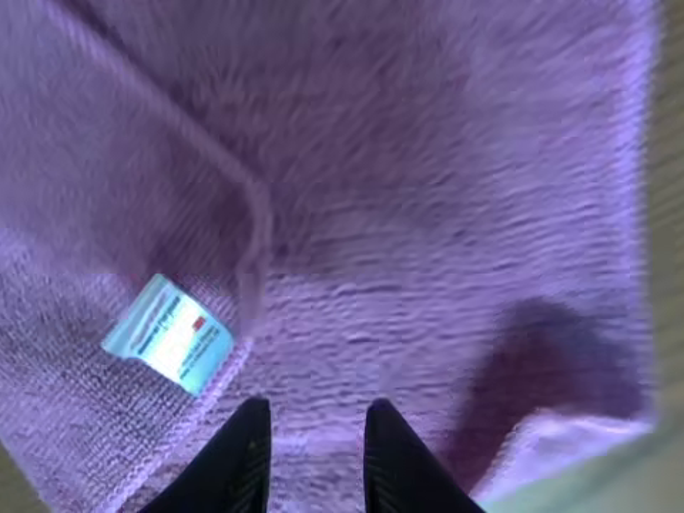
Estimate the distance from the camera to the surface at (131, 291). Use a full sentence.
The surface at (131, 291) lies at roughly 12.5 cm from the camera.
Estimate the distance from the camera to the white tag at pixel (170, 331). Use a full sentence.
The white tag at pixel (170, 331) lies at roughly 12.4 cm from the camera.
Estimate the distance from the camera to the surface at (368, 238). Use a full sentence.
The surface at (368, 238) lies at roughly 12.4 cm from the camera.
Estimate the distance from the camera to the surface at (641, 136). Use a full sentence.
The surface at (641, 136) lies at roughly 11.9 cm from the camera.
